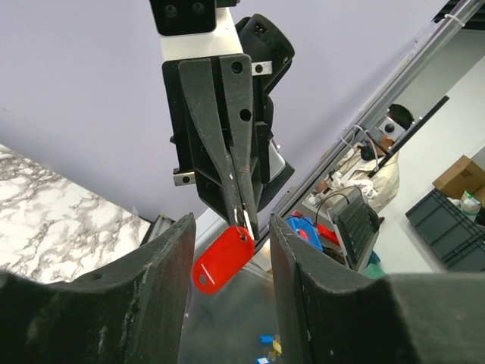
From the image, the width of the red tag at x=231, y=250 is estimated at two centimetres.
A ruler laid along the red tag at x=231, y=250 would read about four centimetres.
